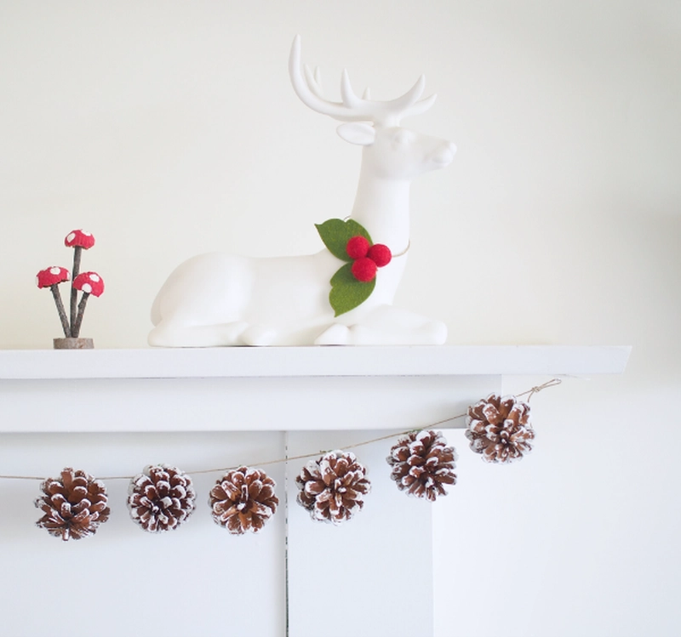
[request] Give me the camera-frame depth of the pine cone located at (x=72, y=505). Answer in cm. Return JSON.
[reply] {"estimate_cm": 68.2}
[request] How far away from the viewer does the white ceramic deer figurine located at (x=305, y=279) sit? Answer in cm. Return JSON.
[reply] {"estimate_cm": 74.0}
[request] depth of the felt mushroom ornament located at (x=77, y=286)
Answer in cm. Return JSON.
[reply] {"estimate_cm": 80.1}
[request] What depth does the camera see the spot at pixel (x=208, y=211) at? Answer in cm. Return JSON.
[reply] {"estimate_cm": 97.0}
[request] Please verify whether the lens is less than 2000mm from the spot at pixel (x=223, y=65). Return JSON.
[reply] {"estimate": true}
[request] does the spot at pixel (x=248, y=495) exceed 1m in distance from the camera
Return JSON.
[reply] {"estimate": false}
